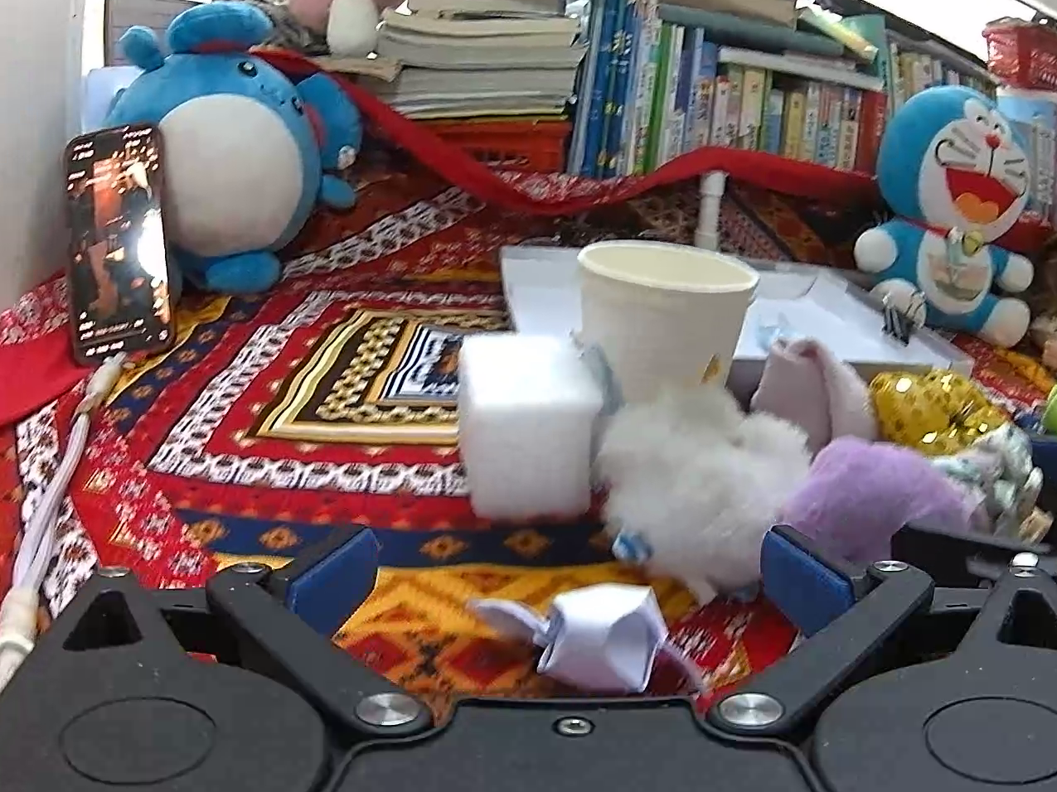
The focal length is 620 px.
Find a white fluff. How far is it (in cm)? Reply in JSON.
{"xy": [693, 462], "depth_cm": 20.9}
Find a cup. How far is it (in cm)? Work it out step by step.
Pixel: (664, 321)
Endpoints: (581, 322), (743, 322)
Size in pixels = 743 - 581 = 162 px
True size ≈ 6.5 cm
Depth = focal length * true size / size in pixels = 620 * 6.5 / 162 = 24.9 cm
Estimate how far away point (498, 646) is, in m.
0.18
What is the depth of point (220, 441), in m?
0.27
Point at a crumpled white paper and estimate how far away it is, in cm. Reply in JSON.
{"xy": [597, 633], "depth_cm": 15.1}
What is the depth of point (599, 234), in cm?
59.0
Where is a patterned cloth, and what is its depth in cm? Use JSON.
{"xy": [244, 438], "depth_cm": 27.1}
